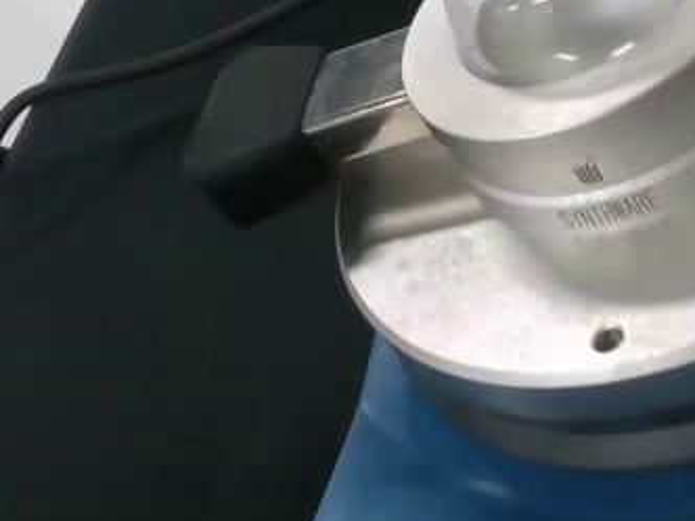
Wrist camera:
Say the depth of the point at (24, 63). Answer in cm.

231.6

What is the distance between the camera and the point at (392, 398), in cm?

29.2

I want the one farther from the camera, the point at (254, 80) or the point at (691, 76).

point at (254, 80)

